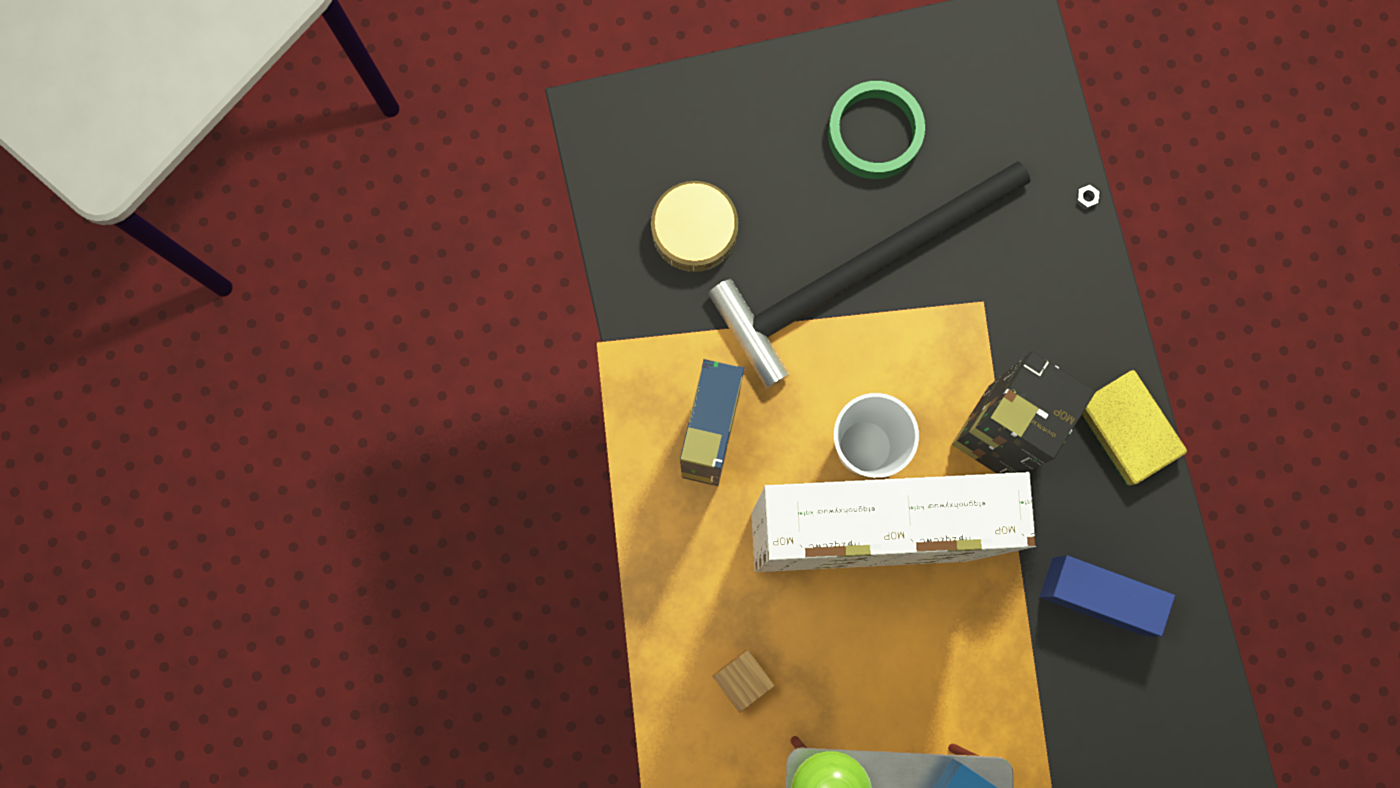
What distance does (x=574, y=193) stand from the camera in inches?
58.33

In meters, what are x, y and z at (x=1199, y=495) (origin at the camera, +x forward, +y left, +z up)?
(2.237, -0.754, -0.153)

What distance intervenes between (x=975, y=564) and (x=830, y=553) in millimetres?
339

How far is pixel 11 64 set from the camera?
1.856 metres

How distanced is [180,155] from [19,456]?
2.212 feet

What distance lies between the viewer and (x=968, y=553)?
3.960 feet

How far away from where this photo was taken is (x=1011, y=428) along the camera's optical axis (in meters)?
1.252

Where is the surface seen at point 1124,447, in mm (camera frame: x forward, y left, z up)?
(1414, -405, -51)

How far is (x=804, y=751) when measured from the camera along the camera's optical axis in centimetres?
121.9

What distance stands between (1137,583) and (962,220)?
386 mm

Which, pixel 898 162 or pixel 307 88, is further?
pixel 307 88

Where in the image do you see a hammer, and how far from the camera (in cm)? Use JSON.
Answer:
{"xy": [851, 273], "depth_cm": 144.3}

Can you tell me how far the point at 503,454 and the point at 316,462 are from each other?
28.3 centimetres

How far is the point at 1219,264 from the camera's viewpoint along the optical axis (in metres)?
2.291

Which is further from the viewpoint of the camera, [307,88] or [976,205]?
[307,88]

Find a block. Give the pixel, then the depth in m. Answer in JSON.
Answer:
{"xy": [743, 680], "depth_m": 1.369}

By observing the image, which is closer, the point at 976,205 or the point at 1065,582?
the point at 1065,582

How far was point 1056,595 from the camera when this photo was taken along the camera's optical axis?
1366 millimetres

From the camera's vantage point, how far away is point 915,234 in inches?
57.05
